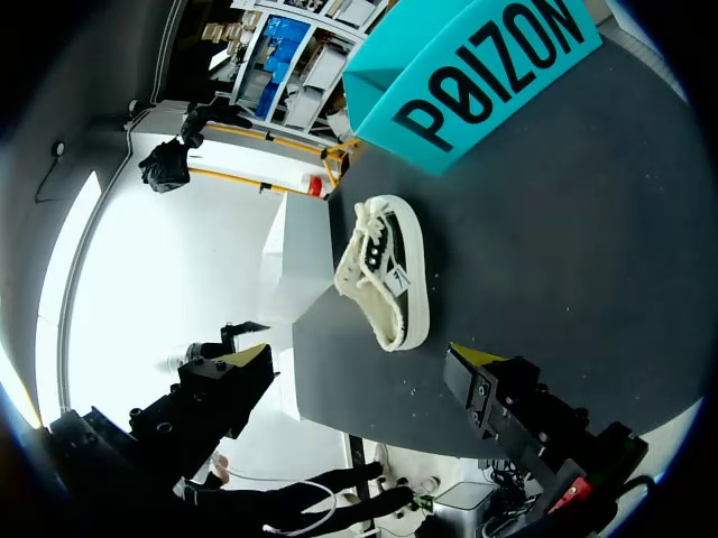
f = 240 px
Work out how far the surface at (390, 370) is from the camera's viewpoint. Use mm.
371mm

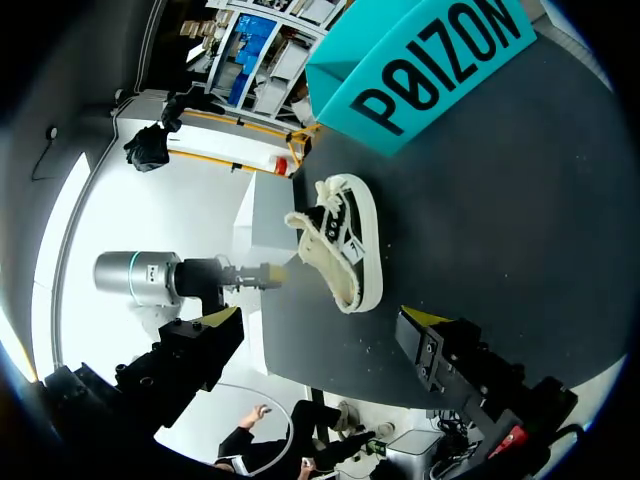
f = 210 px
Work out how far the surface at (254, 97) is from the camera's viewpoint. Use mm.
2107mm

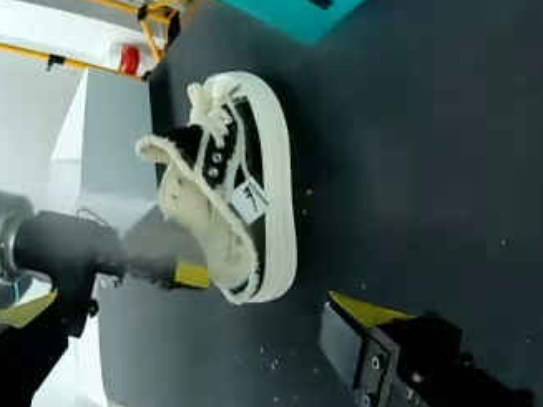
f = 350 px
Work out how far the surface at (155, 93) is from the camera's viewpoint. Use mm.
655mm

